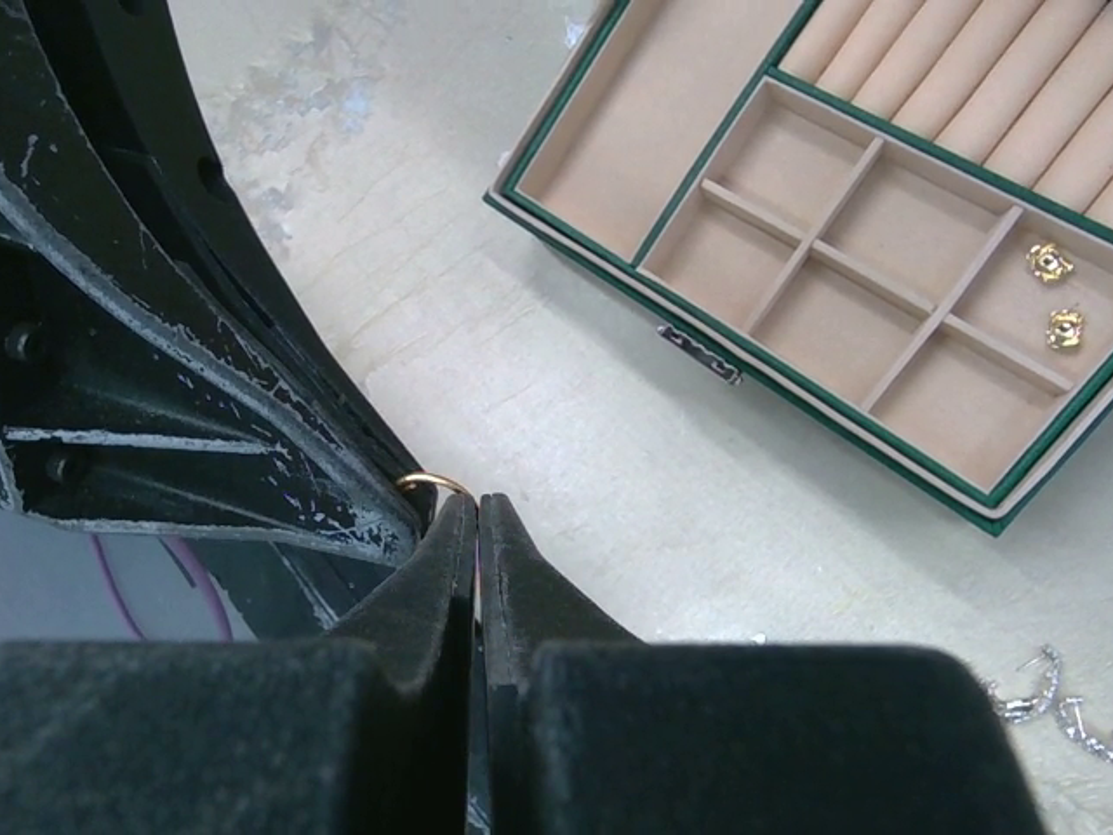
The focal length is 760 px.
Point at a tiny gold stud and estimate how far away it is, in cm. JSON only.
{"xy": [1047, 260], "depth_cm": 24.6}
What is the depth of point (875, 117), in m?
0.26
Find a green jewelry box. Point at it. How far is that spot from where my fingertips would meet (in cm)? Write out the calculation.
Where the fingertips would meet: pixel (477, 507), depth ≈ 15.0 cm
Green jewelry box: pixel (821, 244), depth ≈ 26.5 cm
Forward = object depth − fingertip depth = 26.5 − 15.0 = 11.5 cm
Right of the fingertips ≈ 12.0 cm
Down from the fingertips ≈ -8.1 cm
Total distance = √(forward² + right² + down²) = √(11.5² + 12.0² + (-8.1)²) = 18.5 cm
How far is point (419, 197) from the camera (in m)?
0.40
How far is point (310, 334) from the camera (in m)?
0.15
